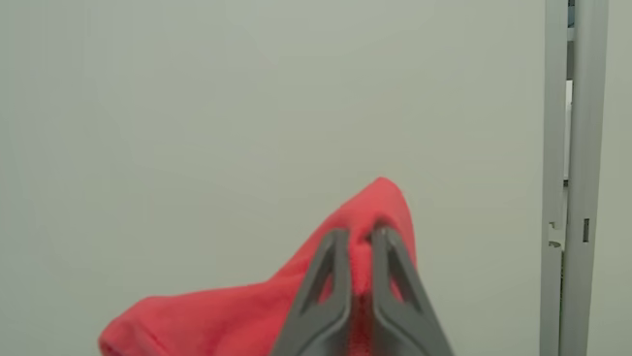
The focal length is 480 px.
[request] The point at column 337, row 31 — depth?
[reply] About 23.3 in.
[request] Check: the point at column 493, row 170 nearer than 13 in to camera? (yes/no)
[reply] No.
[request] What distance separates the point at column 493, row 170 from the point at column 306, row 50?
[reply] About 11.3 in.
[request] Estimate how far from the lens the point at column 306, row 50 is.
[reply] About 23.4 in.
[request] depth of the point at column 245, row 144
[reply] About 24.1 in.
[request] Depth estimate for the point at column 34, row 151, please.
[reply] About 24.0 in.
